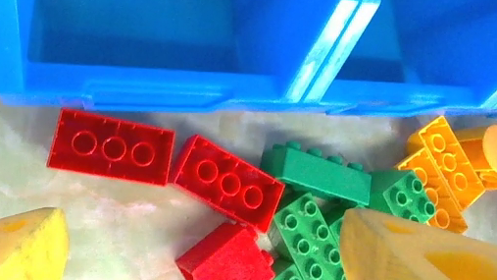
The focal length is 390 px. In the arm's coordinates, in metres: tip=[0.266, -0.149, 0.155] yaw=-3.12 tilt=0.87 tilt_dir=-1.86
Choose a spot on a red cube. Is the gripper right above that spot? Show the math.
Red cube: pixel (223, 270)
Going straight down, the gripper lands at: (119, 203)
Offset right in the image ≈ 0.052 m
Offset up in the image ≈ -0.033 m
Image right, in the arm's axes = (cos(yaw), sin(yaw)) = (cos(-3.12), sin(-3.12)) = (-1.000, -0.022)
Image up, in the arm's axes = (-sin(yaw), cos(yaw)) = (0.022, -1.000)
Move = offset right × image right + offset up × image up = 0.052 × (-1.000, -0.022) + (-0.033) × (0.022, -1.000) = (-0.053, 0.032) m
New position = tip + move = (0.266, -0.149) + (-0.053, 0.032) = (0.213, -0.117) m
Distance to move = √((-0.053)² + 0.032²) = 0.062 m
Lined up (within 0.02 m)? 0.062 ≥ 0.02, so no
